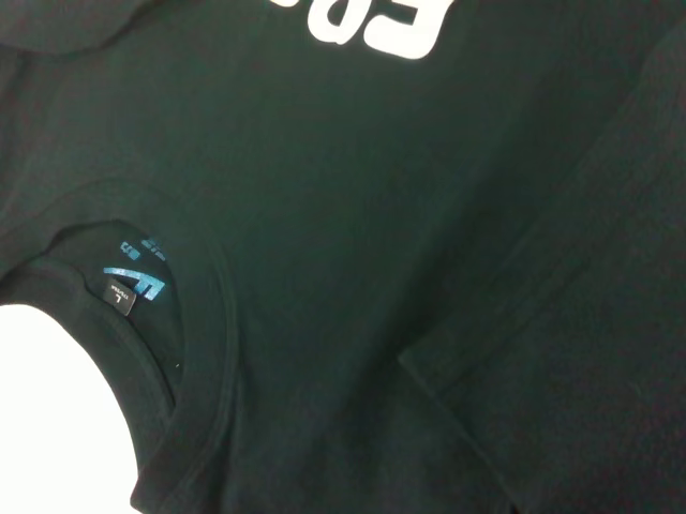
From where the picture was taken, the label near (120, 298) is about 311 mm away.
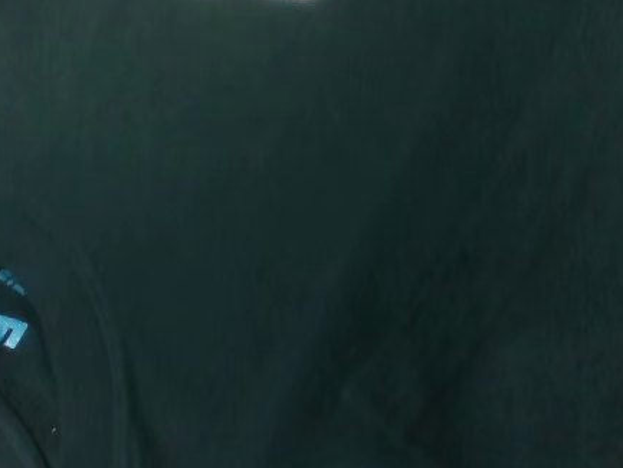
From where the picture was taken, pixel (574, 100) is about 224 mm away.
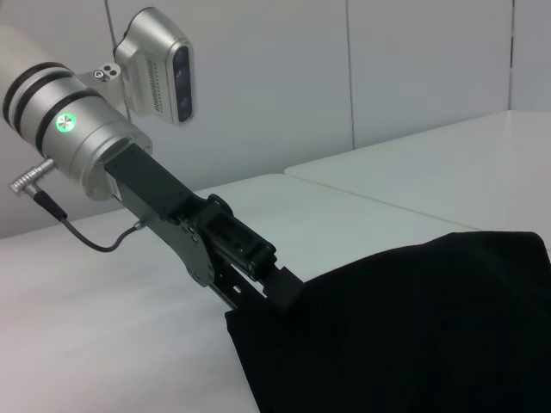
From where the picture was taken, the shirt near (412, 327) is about 359 mm away.
